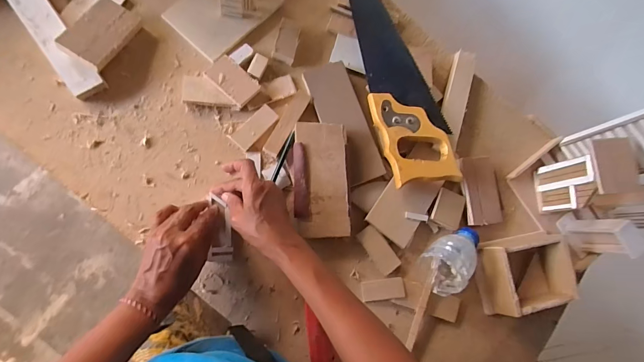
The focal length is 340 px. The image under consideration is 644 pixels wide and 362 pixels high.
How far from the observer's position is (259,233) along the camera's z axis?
37.1 cm

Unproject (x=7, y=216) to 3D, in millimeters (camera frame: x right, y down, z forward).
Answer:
(-1053, 118, 1127)

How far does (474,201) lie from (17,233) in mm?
1399

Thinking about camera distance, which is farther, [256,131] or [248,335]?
[256,131]

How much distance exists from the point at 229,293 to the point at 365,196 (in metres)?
0.23

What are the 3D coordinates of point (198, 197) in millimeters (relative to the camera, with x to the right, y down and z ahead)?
(-162, 21, 443)

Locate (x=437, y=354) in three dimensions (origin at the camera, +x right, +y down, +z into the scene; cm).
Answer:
(16.1, 24.1, 46.7)

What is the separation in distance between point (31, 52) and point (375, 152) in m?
0.47

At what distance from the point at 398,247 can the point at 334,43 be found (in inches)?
12.69

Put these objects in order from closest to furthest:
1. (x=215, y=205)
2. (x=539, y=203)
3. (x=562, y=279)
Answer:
(x=215, y=205) < (x=562, y=279) < (x=539, y=203)

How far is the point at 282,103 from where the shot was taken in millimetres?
485

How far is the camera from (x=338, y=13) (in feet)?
1.73

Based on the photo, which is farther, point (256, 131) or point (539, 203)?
point (539, 203)

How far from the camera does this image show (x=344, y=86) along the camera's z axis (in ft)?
1.61

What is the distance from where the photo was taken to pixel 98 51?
42.0cm

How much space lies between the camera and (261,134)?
0.46m

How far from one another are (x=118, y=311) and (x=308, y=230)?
0.730ft

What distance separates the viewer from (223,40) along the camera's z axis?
1.586ft

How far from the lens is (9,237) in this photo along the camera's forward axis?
3.670ft

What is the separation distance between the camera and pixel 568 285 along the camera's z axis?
47.1 cm

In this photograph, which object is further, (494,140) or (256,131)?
(494,140)

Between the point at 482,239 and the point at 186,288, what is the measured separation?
438 millimetres

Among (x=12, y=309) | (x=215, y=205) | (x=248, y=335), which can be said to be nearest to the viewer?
(x=248, y=335)
